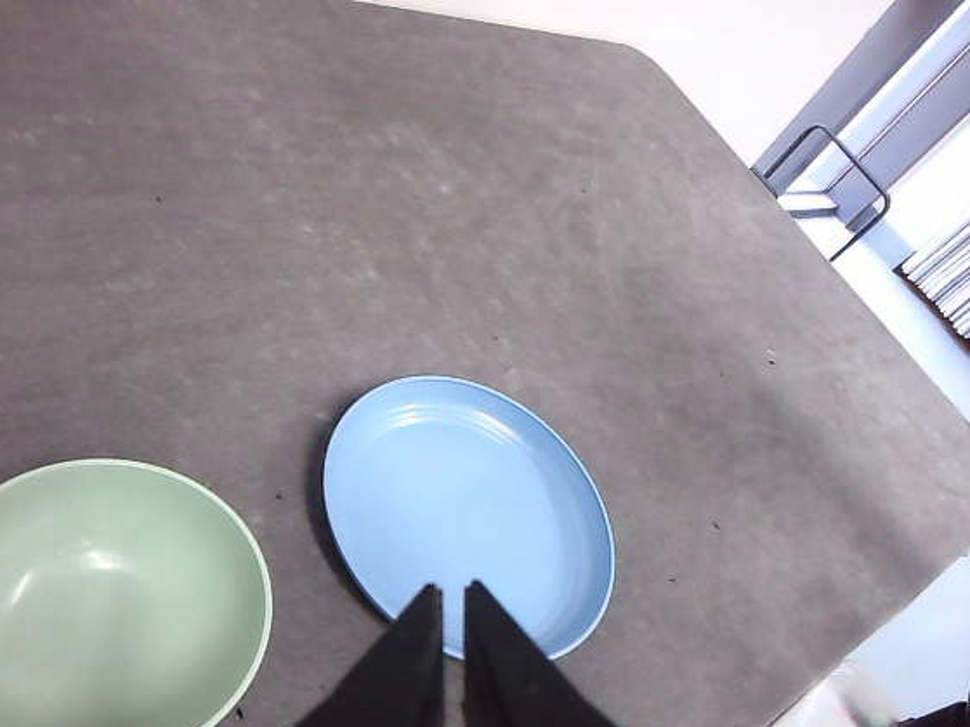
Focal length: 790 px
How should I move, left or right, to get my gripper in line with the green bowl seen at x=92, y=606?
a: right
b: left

b

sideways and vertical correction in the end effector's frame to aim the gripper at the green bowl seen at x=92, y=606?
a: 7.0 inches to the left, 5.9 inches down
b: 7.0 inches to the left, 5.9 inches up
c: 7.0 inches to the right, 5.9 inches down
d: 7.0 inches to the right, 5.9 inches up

a

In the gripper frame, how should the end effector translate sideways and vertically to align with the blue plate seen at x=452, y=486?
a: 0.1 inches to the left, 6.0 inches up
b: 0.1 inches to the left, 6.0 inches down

b

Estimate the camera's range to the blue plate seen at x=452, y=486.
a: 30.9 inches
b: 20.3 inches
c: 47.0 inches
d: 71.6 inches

b

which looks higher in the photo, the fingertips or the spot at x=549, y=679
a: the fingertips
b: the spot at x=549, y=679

a

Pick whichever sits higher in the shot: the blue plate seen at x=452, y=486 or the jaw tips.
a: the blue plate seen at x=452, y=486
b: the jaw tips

a

